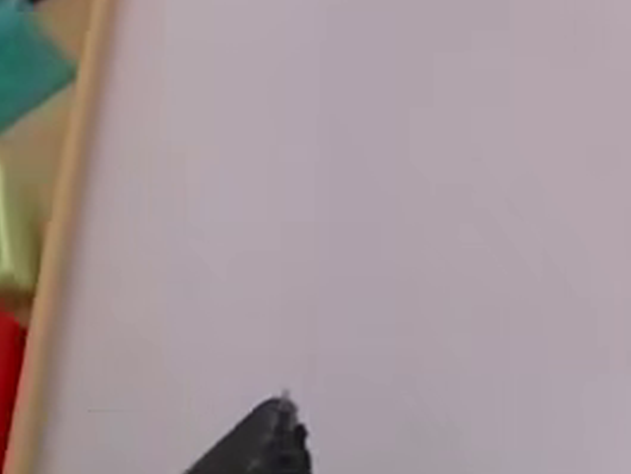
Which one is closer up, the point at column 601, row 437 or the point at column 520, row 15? The point at column 601, row 437, by the look of it.
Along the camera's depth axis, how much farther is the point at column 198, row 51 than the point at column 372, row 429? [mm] By about 51 mm.
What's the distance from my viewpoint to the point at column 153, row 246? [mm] Its depth is about 249 mm.
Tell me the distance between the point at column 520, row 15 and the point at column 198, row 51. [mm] Roughly 93 mm in a straight line.
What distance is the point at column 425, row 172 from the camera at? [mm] About 247 mm.
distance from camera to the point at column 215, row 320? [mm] Looks like 239 mm.
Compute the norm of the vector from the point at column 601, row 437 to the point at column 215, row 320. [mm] About 96 mm.
